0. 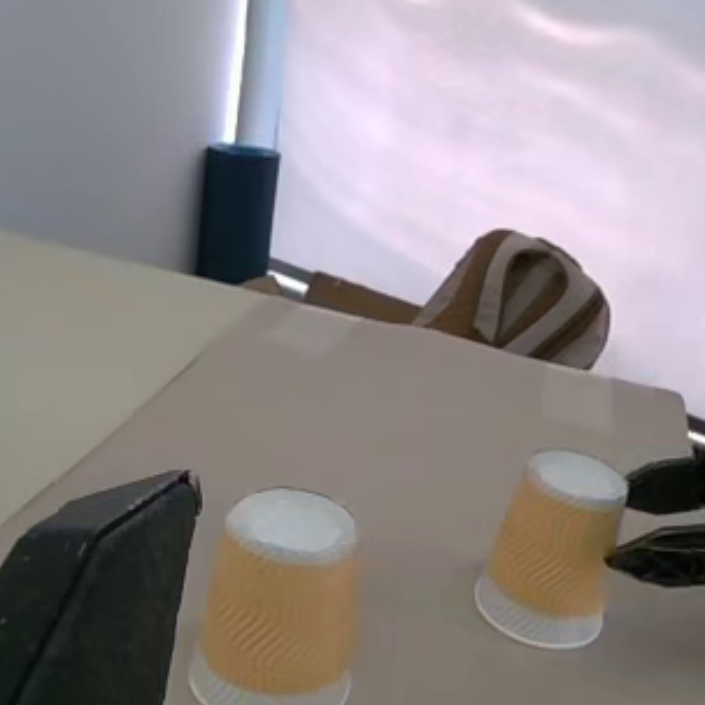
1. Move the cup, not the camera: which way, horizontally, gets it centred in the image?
left
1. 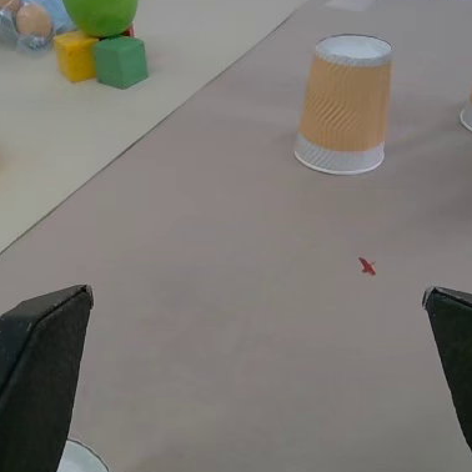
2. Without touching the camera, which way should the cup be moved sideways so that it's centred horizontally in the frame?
left
